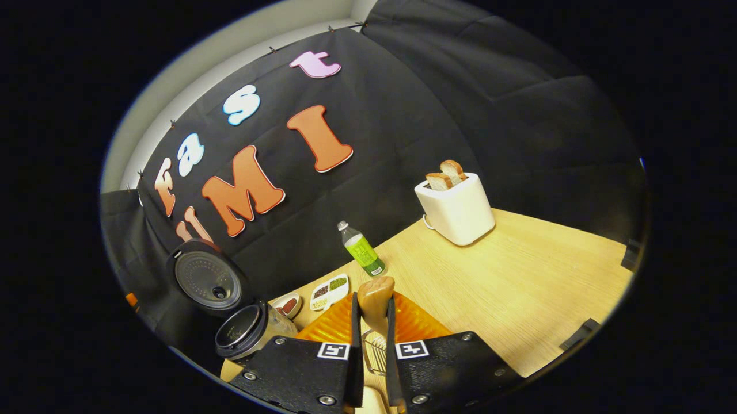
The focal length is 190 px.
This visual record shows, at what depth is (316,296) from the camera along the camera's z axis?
1.794ft

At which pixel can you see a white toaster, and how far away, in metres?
[456, 207], 0.366 metres

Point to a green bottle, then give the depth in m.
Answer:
(361,249), 0.489 m

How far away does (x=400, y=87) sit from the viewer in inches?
25.11

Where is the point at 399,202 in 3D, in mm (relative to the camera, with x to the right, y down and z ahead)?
(118, -35, 754)

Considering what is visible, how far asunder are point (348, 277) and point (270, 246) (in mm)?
384

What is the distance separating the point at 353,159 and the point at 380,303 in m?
0.650

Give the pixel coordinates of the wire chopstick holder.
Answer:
(374, 352)

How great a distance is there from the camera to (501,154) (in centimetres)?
57.4

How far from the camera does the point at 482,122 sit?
21.78 inches

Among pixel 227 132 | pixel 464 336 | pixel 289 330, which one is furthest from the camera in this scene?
pixel 227 132

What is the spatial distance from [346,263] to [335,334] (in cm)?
73.0

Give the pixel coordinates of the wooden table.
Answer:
(519, 287)

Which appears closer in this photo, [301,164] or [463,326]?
[463,326]

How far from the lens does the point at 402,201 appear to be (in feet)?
2.478

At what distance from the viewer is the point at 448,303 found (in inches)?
11.20

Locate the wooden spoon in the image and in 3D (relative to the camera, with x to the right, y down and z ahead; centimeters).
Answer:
[376,292], at (0.4, 6.6, 11.7)

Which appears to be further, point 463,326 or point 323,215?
point 323,215

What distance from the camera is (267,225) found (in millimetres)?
683

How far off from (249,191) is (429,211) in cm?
69.2

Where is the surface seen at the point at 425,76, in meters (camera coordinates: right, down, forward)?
(0.249, -0.699, 0.599)

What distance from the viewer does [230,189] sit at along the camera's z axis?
0.614 m

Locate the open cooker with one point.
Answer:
(246, 333)
